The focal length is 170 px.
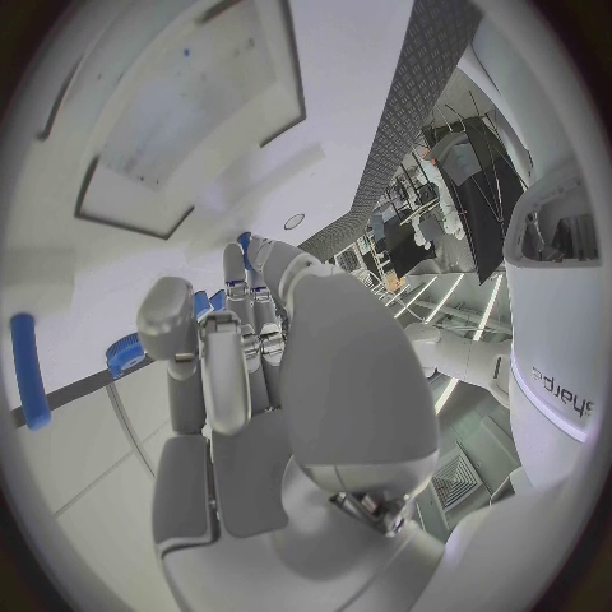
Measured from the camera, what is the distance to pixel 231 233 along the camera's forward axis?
0.115m

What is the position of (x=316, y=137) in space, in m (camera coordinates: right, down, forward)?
(0.009, -0.078, 0.081)

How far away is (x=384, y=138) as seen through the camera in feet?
0.366

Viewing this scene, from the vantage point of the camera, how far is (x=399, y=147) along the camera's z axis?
13.1 cm

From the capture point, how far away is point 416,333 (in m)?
0.401

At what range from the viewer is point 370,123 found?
86 millimetres

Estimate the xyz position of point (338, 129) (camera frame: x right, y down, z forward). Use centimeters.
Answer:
(2.3, -8.6, 8.2)

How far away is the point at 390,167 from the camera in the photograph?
172 millimetres

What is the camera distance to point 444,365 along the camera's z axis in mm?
347

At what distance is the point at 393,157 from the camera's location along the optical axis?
14.8 centimetres

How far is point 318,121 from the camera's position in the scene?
0.071m

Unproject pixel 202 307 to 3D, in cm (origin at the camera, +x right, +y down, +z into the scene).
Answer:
(-10.3, 0.2, 16.2)
